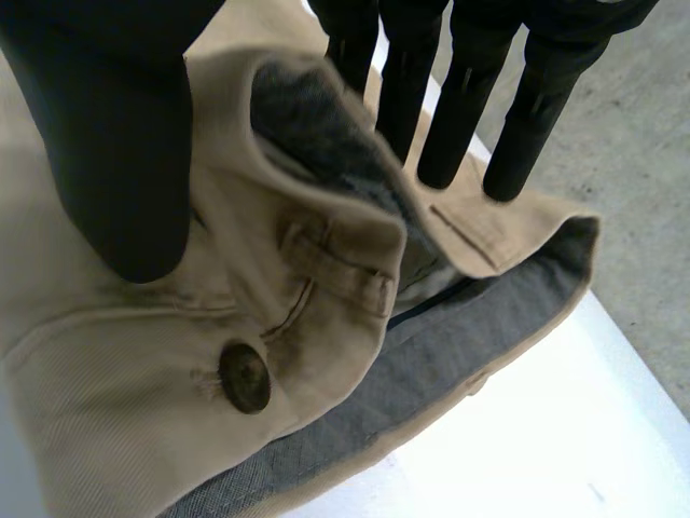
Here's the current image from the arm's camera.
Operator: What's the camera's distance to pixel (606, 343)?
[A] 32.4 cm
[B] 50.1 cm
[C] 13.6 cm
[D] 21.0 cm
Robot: B
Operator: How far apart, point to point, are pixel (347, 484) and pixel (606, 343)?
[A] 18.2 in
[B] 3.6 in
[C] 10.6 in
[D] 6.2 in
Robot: A
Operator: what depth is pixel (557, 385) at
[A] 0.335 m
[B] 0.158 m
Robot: A
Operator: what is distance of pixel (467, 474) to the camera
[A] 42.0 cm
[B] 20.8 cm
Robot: B
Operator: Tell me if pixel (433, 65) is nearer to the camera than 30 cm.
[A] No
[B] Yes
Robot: A
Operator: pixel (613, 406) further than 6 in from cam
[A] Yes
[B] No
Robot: A
